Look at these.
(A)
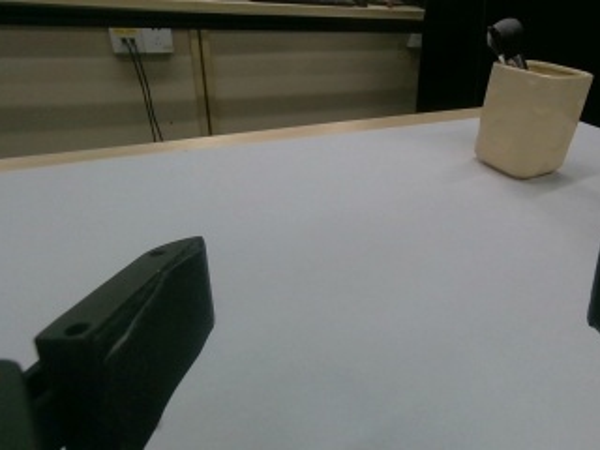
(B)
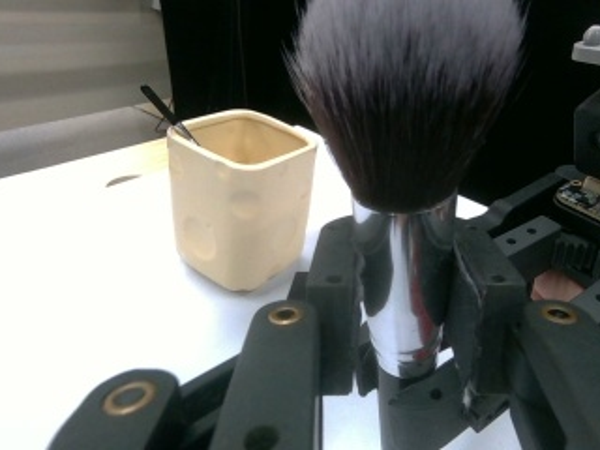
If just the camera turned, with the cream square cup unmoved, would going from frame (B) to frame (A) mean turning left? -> yes
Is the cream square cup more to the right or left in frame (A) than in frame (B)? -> right
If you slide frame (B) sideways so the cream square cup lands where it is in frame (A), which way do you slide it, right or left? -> right
